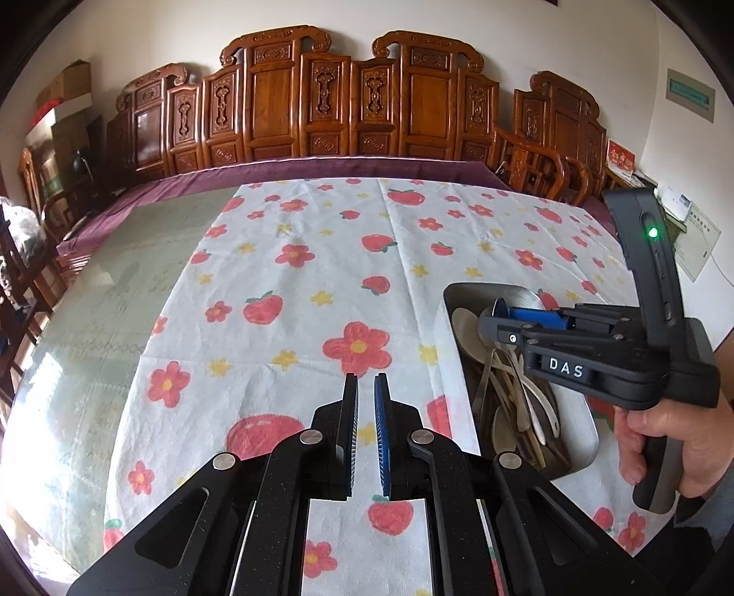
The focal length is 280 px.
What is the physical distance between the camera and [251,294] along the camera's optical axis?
33.7cm

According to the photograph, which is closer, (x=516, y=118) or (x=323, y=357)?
(x=323, y=357)

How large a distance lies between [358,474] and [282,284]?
245 mm

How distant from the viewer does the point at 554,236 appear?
1.628ft

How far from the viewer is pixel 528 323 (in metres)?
0.170

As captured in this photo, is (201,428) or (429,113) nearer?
(201,428)

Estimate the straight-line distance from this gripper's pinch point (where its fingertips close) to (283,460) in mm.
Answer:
68

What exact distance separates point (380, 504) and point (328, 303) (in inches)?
8.86

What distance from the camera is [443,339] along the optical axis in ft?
0.862

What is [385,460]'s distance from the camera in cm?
7.5

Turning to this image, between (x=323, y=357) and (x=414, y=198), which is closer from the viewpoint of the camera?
(x=323, y=357)

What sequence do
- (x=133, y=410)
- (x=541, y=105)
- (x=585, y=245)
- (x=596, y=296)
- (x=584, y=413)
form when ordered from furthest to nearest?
(x=541, y=105), (x=585, y=245), (x=596, y=296), (x=133, y=410), (x=584, y=413)

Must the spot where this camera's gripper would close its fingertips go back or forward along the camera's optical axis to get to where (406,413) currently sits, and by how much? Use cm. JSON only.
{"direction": "back", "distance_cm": 3.7}

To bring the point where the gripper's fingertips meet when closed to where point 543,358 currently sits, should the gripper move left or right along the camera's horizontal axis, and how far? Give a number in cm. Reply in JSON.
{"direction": "right", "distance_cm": 9.1}

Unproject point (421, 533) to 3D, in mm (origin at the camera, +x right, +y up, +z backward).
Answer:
(43, -173, -167)

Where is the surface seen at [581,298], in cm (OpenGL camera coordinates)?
(35.2, 2.2, -36.5)

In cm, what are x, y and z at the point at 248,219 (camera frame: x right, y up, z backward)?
(-21.9, 17.1, -47.1)

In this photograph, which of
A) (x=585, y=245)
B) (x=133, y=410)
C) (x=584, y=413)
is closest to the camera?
(x=584, y=413)

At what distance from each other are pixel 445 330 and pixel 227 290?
27.4 centimetres

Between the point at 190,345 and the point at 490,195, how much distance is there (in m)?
0.689

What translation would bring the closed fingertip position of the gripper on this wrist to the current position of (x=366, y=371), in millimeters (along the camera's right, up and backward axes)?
(0, -23, -141)

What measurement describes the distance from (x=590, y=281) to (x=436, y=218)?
0.323 metres

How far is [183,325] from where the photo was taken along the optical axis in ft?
0.972

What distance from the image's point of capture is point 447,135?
107.3 cm

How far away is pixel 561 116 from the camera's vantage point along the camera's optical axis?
0.958 metres

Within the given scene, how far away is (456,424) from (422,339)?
0.109 metres

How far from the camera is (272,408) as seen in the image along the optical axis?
0.781ft
